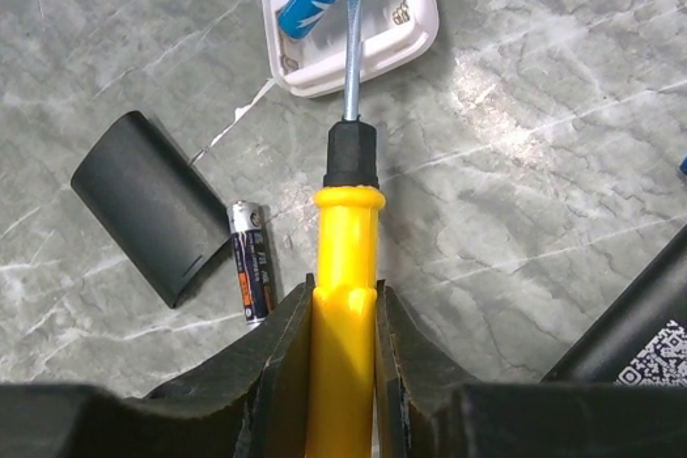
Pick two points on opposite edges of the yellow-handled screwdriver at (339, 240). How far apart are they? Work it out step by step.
Actual size ≈ 1.5 cm
Endpoints: (318, 240), (376, 242)
Size in the image = √((376 - 318)² + (242 - 240)²) = 58 px
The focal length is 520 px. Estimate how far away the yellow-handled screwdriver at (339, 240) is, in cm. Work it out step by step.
Depth = focal length · actual size / size in the image = 520 · 1.5 / 58 = 13.4 cm
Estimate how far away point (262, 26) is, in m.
0.18
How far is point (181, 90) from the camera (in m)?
0.19
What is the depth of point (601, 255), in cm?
14.0
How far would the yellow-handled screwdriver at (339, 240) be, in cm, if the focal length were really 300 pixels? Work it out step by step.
Depth = focal length · actual size / size in the image = 300 · 1.5 / 58 = 7.8 cm
